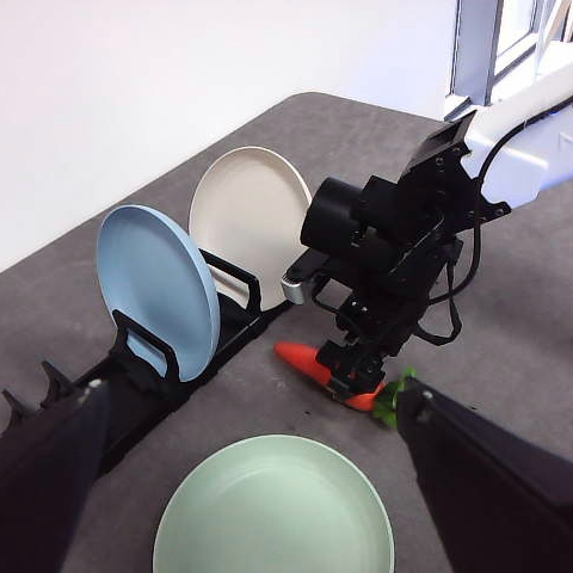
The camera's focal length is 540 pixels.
Left or right: which way must the jaws travel to line up with the green plate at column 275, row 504? Reply in plain English.
Should be right.
Quick check: fingertips to the green plate, along the approach axis, how far? (Unit: millimetres) Reply in plain English.
283 millimetres forward.
How far do you have to raise or lower the gripper, in its own frame, to point straight at the green plate? (Unit: millimetres) Reply in plain English.
Offset is 289 millimetres down.
